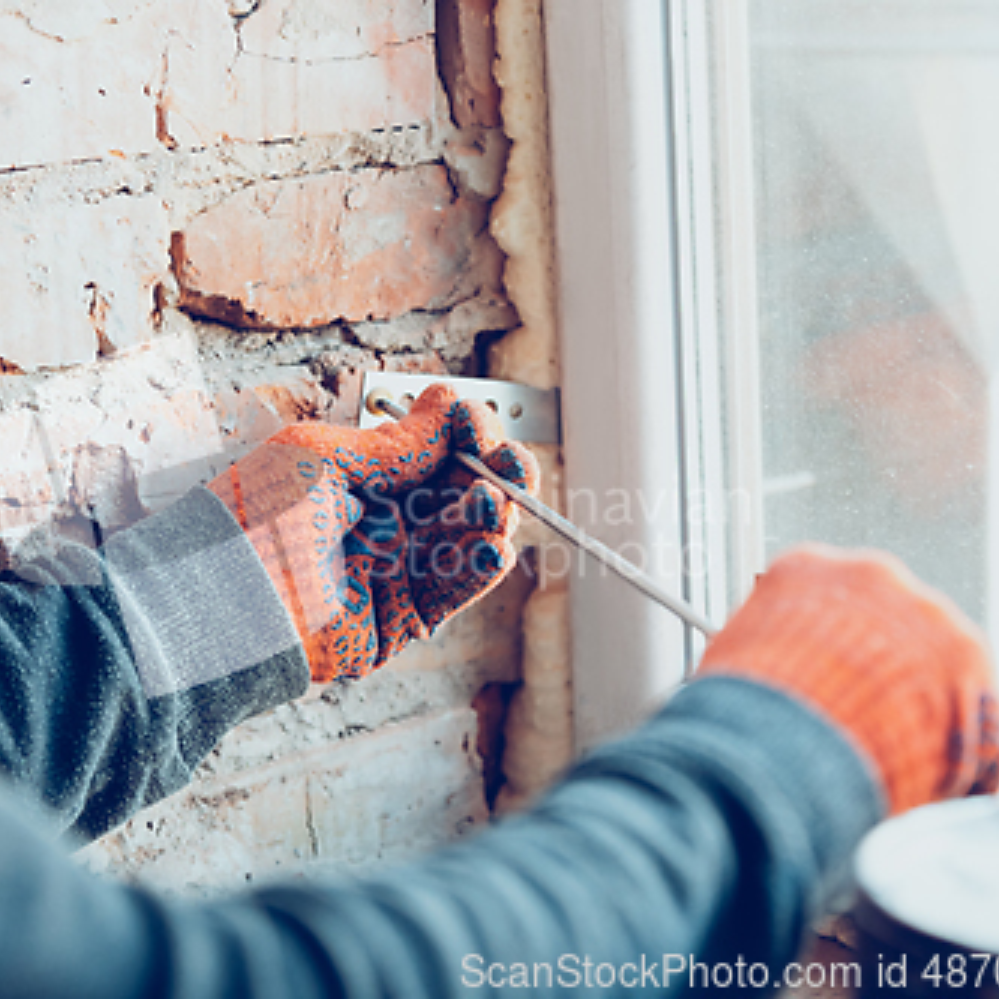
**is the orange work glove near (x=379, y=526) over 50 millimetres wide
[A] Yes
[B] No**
A

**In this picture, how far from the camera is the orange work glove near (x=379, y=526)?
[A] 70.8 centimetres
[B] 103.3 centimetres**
A

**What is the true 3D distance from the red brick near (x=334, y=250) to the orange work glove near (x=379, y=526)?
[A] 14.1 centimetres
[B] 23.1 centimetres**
A

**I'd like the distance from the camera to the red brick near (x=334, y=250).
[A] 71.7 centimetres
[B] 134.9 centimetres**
A

